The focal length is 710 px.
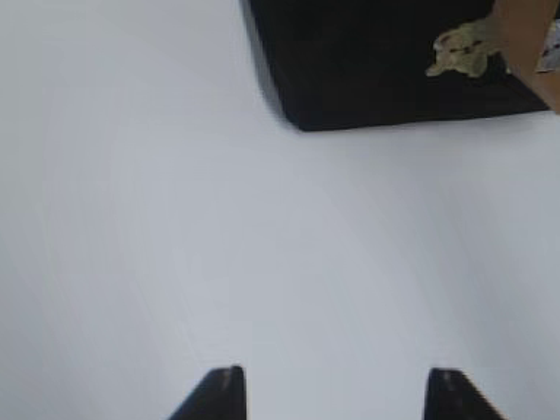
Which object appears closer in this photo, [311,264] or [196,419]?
[196,419]

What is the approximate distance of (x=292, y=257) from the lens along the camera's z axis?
0.293 metres

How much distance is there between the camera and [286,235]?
29.6cm

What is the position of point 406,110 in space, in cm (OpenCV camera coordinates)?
(5.6, -4.4, 31.5)

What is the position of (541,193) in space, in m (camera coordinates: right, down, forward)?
(0.124, -0.008, 0.334)

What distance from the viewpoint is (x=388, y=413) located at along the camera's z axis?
0.287 meters

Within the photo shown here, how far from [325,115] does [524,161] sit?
10.2cm

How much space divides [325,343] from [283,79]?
0.374 feet

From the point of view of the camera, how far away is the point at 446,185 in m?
0.323

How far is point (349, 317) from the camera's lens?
293mm

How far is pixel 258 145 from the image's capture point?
304mm

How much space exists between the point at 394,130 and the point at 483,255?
0.070 m

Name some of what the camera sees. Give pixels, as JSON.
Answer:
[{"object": "black bag", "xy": [438, 19]}]

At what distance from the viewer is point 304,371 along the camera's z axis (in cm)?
28.2

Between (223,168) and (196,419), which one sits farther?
(223,168)

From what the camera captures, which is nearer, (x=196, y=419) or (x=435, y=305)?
(x=196, y=419)

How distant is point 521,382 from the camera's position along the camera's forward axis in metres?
0.307

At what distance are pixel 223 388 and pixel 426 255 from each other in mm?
217
